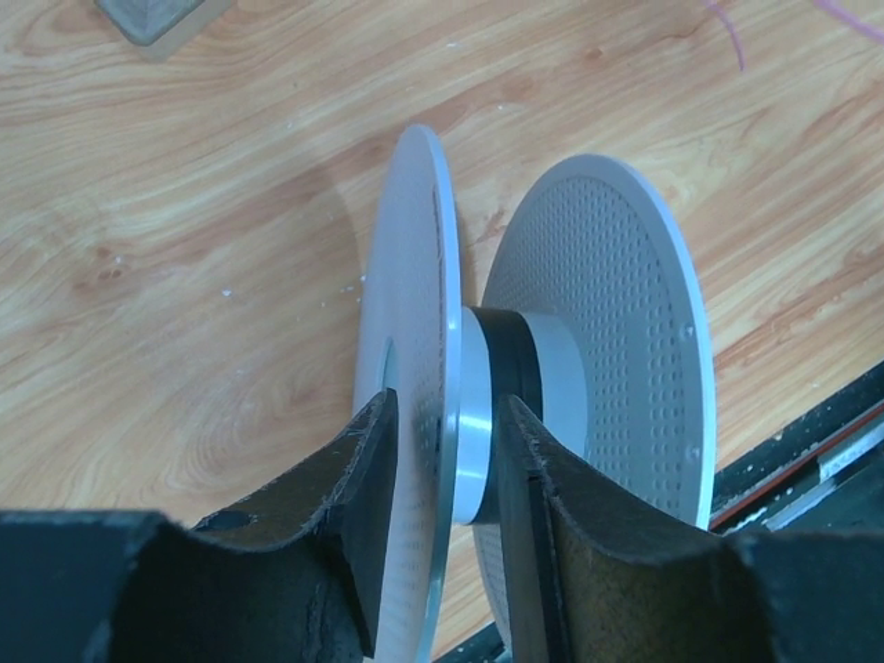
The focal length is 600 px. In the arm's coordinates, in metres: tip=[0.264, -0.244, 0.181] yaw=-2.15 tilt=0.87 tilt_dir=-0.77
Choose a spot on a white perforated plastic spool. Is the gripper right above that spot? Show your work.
White perforated plastic spool: pixel (593, 265)
Where the gripper would land: (445, 407)
Error right in the image ≈ 0.053 m
Error up in the image ≈ 0.039 m
Image right, in the arm's axes = (cos(yaw), sin(yaw)) = (cos(-2.15), sin(-2.15)) = (-0.547, -0.837)
Image up, in the arm's axes = (-sin(yaw), cos(yaw)) = (0.837, -0.547)
Move = error right · image right + error up · image up = 0.053 · (-0.547, -0.837) + 0.039 · (0.837, -0.547) = (0.004, -0.066) m
New position = tip + move = (0.264, -0.244) + (0.004, -0.066) = (0.268, -0.310) m
Length of the move = √(0.004² + (-0.066)²) = 0.066 m
Lined up (within 0.02 m)? 0.066 ≥ 0.02, so no
